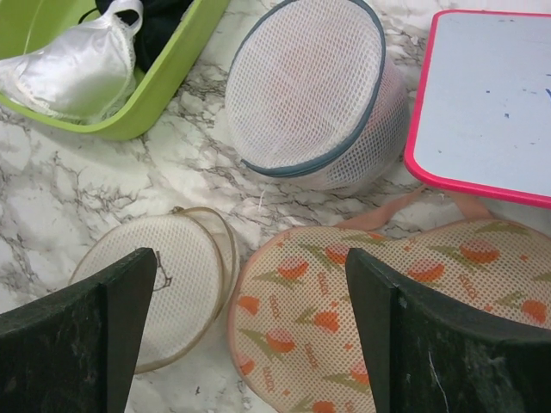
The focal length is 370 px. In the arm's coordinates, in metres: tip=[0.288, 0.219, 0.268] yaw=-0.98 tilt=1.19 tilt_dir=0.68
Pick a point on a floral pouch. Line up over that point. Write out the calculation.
Floral pouch: pixel (298, 305)
Going straight down, the gripper lands at: (303, 295)
Error right in the picture: about -0.005 m
Error up in the picture: about -0.010 m
Picture right, in the arm's axes = (cos(yaw), sin(yaw)) = (cos(-0.98), sin(-0.98)) = (0.557, -0.830)
Picture up, in the arm's axes = (-sin(yaw), cos(yaw)) = (0.830, 0.557)
Move = error right * picture right + error up * picture up = -0.005 * (0.557, -0.830) + (-0.010) * (0.830, 0.557) = (-0.011, -0.001) m
Target = tip + move = (0.288, 0.219) + (-0.011, -0.001) = (0.277, 0.218) m
Distance to move = sqrt((-0.011)^2 + (-0.001)^2) = 0.011 m
Lined up already (within 0.02 m)? 0.011 < 0.02, so yes
